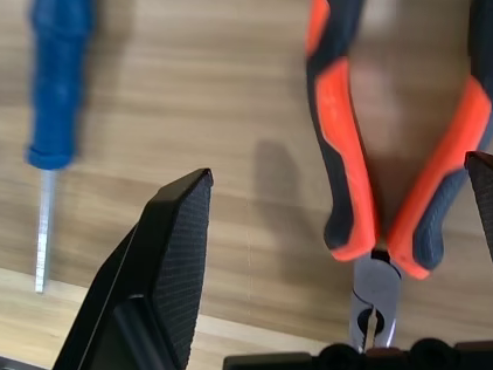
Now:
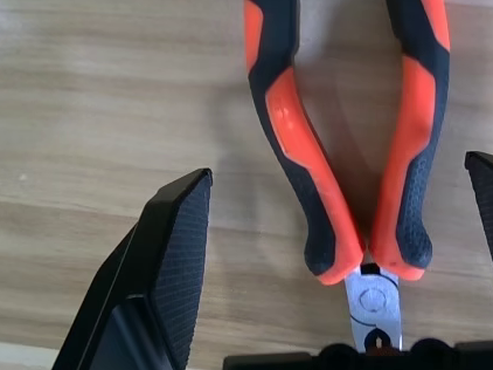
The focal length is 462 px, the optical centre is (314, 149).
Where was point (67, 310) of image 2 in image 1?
[335, 313]
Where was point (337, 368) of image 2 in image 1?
on the gripper
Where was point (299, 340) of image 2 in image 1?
out of view
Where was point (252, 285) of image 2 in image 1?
out of view
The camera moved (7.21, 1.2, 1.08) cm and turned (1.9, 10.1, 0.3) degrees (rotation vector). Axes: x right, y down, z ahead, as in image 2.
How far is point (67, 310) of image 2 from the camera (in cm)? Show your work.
In image 1: (335, 313)
Lens distortion: small
Corrected for the turn = (335, 313) rotated by (-1.9, -10.1, -0.3) degrees = (254, 332)
Parallax in x = 254 - 67 = 187 px
Pixels from centre = 254 - 314 = -60 px
Depth = (focal length * move right - pixels from centre * move ahead) / parallax = (462 * 7.21 - (-60) * 1.08) / 187 = (3331.02 - (-64.8)) / 187 = 3395.82 / 187 = 18.2 cm
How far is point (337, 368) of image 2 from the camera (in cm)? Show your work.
In image 1: it moves with the camera, so can't triangulate
Depth by eye: about 6.7 cm
